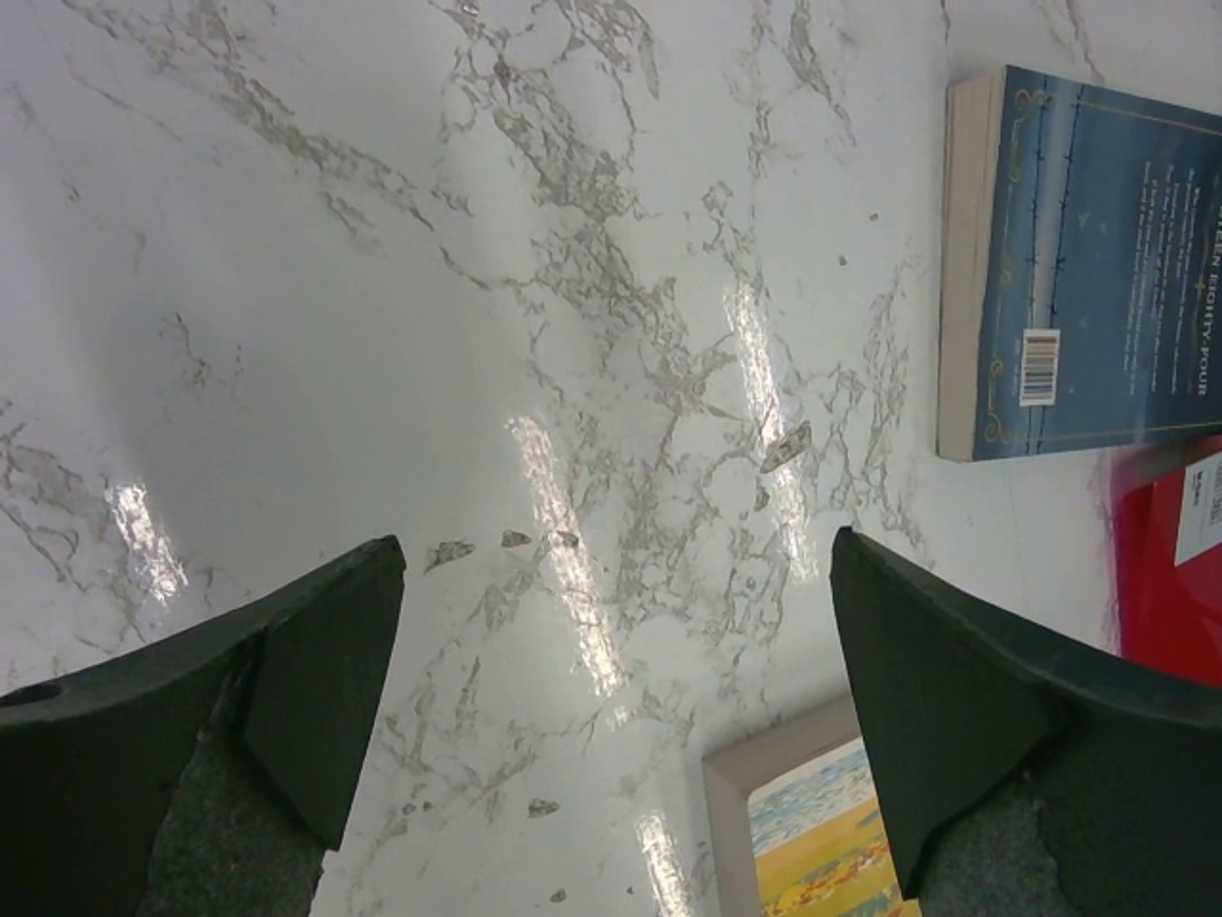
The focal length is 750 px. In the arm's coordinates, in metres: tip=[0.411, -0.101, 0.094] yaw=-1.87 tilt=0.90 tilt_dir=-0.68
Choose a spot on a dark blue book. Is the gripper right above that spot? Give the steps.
Dark blue book: pixel (1083, 190)
Where the gripper would land: (498, 508)
Error right in the image ~ 0.236 m
Error up in the image ~ 0.117 m
Image right, in the arm's axes = (cos(yaw), sin(yaw)) = (cos(-1.87), sin(-1.87)) = (-0.295, -0.956)
Image up, in the arm's axes = (-sin(yaw), cos(yaw)) = (0.956, -0.295)
Move = error right * image right + error up * image up = 0.236 * (-0.295, -0.956) + 0.117 * (0.956, -0.295) = (0.042, -0.260) m
Target = tip + move = (0.411, -0.101) + (0.042, -0.260) = (0.453, -0.361) m
Distance to move = sqrt(0.042**2 + (-0.260)**2) = 0.263 m
Lined up (within 0.02 m)? 0.263 >= 0.02, so no
